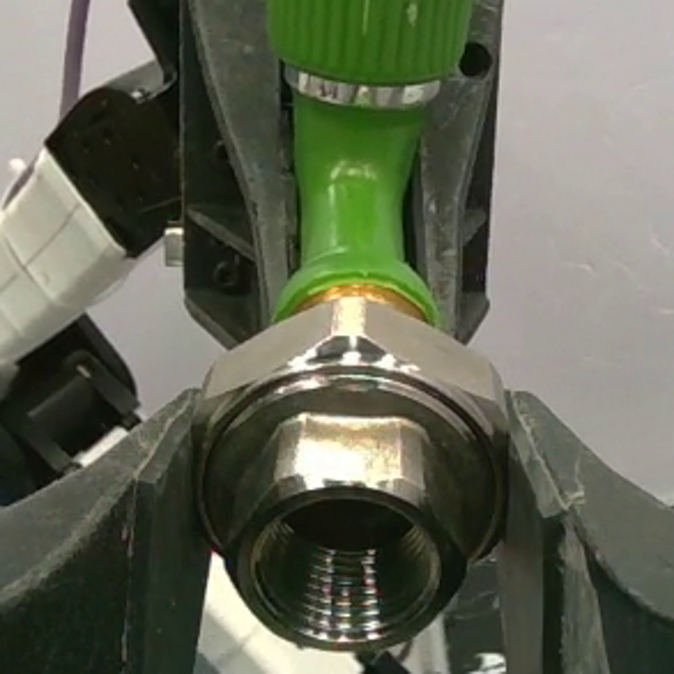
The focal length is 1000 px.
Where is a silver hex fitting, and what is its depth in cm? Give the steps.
Pixel: (353, 406)
Endpoints: (351, 297), (351, 649)
Apparent size = 649 − 297 = 352 px
Real size ≈ 4.4 cm
Depth = focal length × real size / apparent size = 1000 × 4.4 / 352 = 12.5 cm
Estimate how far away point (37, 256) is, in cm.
43.1
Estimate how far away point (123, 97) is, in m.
0.345
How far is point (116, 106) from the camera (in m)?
0.349
